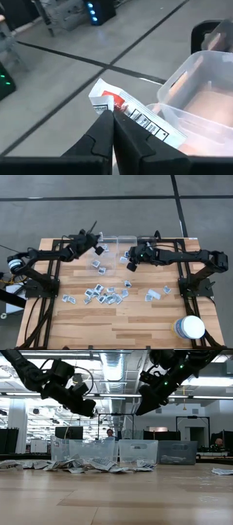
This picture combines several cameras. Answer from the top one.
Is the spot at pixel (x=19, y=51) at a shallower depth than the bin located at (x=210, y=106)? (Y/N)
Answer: N
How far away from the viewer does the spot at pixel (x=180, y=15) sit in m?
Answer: 2.63 metres
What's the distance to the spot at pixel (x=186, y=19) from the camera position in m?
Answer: 2.48 metres
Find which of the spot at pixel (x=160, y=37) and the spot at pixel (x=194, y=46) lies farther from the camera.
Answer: the spot at pixel (x=160, y=37)
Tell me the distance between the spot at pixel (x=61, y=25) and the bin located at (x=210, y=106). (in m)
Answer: 3.30 metres
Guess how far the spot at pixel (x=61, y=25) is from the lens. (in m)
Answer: 3.22 metres
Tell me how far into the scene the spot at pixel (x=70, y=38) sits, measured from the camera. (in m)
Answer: 3.19 metres
